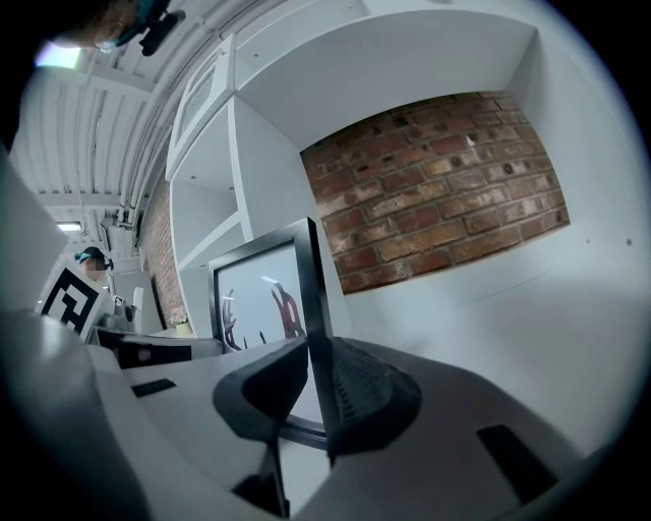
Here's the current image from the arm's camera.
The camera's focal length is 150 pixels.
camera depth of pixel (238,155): 160 millimeters
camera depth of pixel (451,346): 197 millimeters
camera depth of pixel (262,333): 129 millimeters
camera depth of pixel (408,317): 304 millimeters
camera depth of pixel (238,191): 160 millimeters
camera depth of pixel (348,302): 361 millimeters
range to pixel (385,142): 357 millimeters
